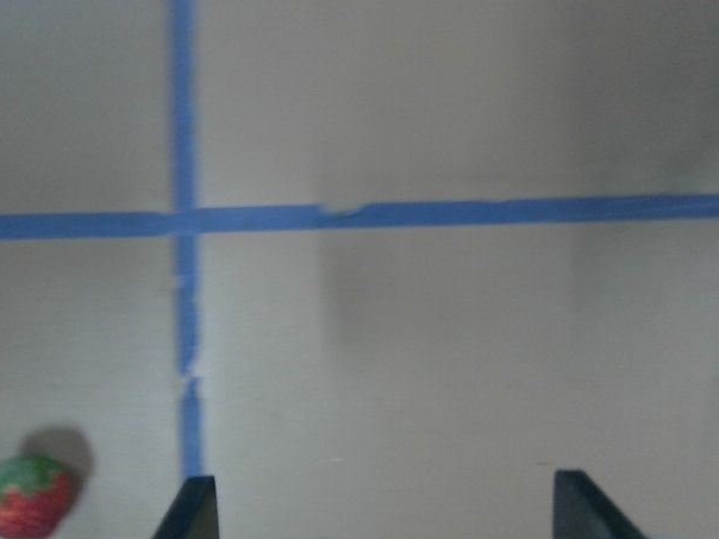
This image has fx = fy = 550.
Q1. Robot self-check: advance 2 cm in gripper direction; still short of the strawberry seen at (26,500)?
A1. yes

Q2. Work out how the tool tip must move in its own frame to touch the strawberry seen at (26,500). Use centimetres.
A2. 13.0 cm left, 2.7 cm down, 4.3 cm forward

